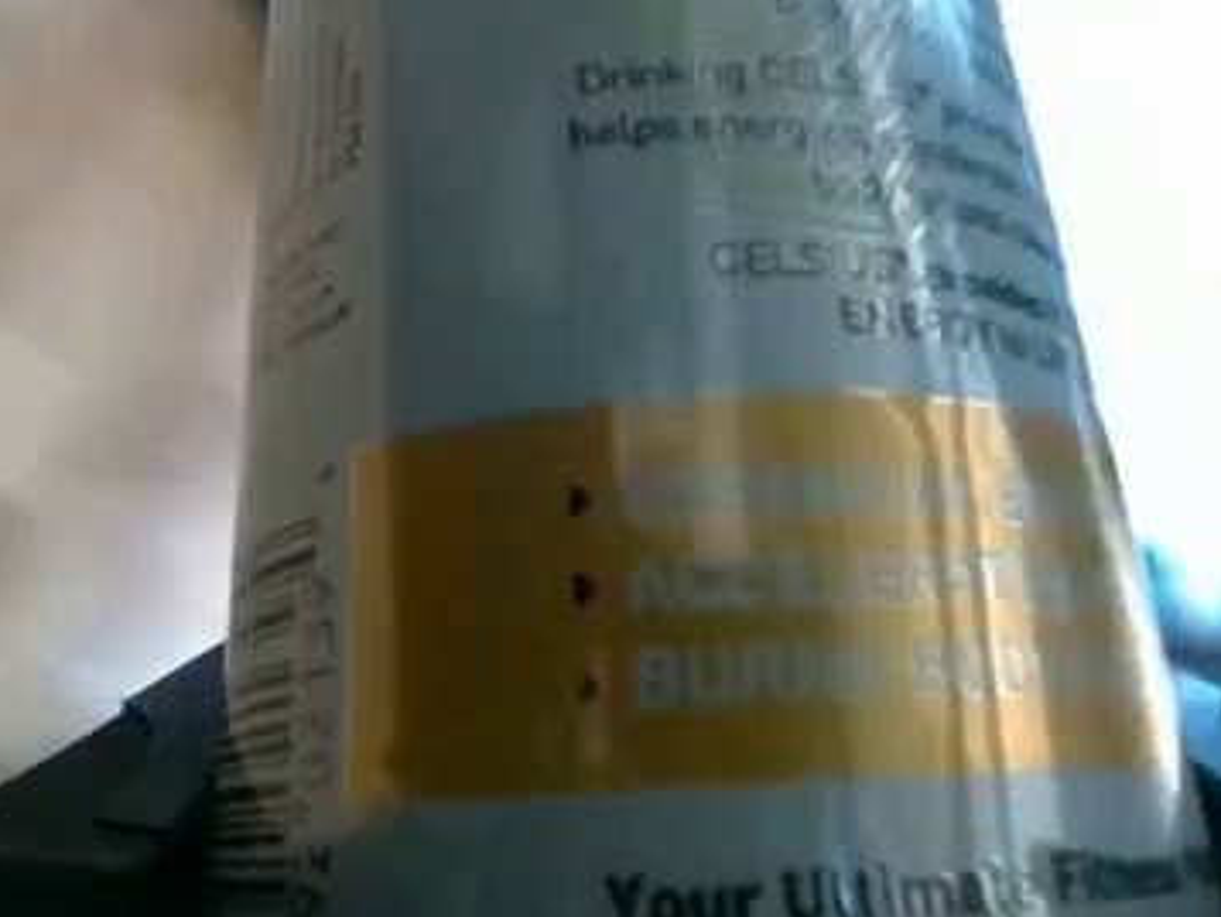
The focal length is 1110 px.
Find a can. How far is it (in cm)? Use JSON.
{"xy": [702, 764], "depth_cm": 5.2}
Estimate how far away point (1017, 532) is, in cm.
5.9
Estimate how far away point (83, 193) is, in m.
0.34
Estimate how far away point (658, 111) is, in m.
0.06
